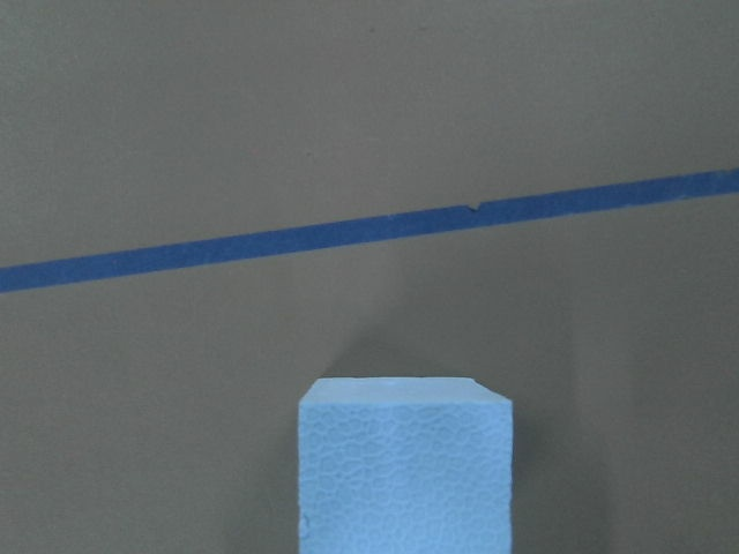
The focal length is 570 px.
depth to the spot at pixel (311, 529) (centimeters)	16
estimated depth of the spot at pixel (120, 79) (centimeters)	23
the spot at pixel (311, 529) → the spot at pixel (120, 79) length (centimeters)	19
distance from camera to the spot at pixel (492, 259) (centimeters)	23
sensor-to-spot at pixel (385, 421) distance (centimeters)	16
